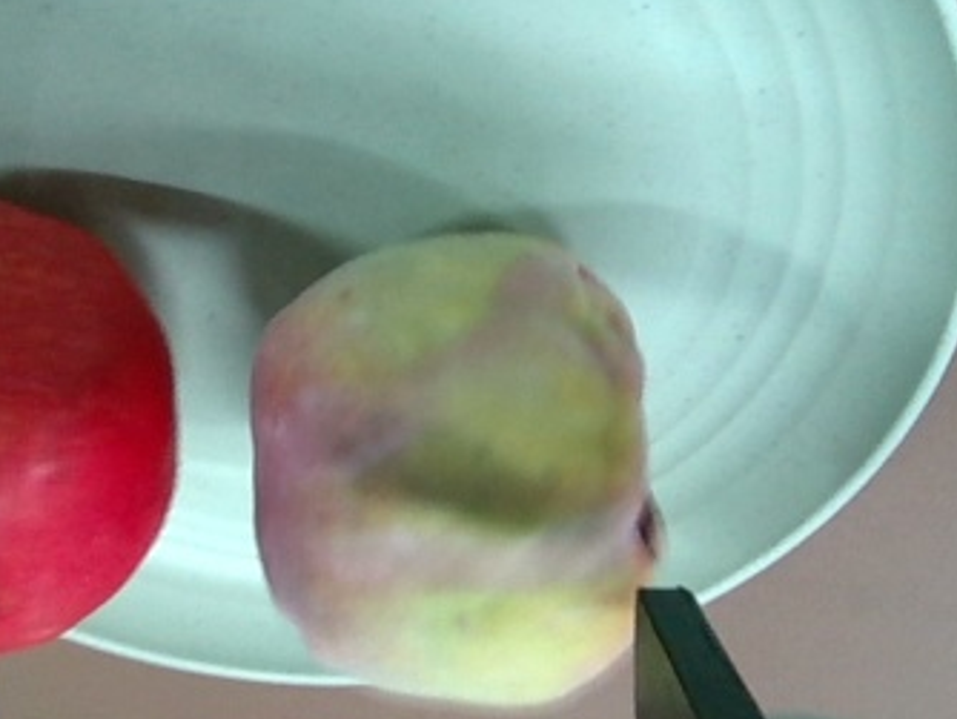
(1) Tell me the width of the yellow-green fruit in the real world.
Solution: 0.061 metres or so.
